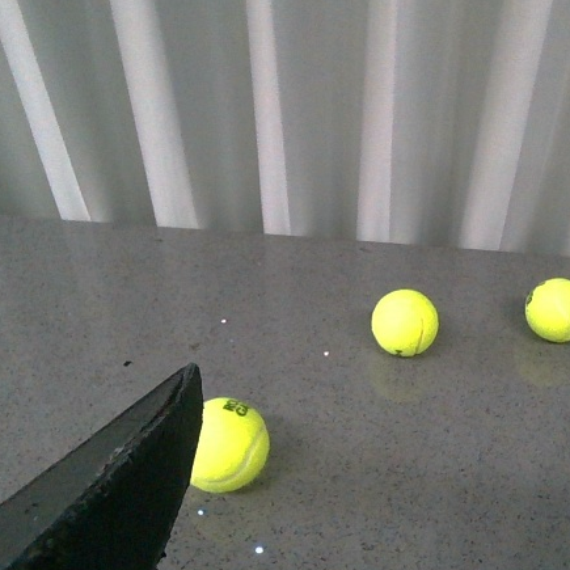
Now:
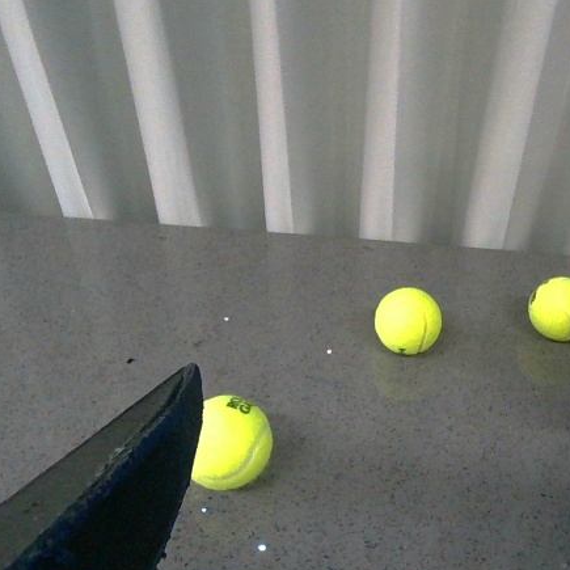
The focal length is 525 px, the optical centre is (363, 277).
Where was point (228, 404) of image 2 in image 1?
[225, 406]
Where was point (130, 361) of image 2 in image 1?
[127, 363]
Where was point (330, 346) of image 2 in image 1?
[327, 348]
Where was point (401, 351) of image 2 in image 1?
[398, 353]
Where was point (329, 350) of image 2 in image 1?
[326, 352]
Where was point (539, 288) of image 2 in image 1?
[535, 290]
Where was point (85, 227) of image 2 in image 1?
[82, 230]
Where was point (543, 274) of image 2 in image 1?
[539, 275]
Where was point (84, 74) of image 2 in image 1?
[81, 76]
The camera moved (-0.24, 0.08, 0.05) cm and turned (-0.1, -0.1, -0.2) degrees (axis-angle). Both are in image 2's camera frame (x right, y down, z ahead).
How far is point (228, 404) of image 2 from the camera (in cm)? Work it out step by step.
Match in image 1: (225, 406)
Lens distortion: small
Without the rotation = (225, 406) rotated by (0.1, 0.1, 0.2) degrees = (226, 404)
Parallax in x = 226 - 228 = -2 px, too small to triangulate
Depth ≈ 37.6 cm
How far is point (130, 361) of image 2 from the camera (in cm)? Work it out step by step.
Match in image 1: (127, 363)
Lens distortion: small
Without the rotation = (127, 363) rotated by (0.1, 0.1, 0.2) degrees = (128, 361)
Parallax in x = 128 - 130 = -2 px, too small to triangulate
Depth ≈ 49.9 cm
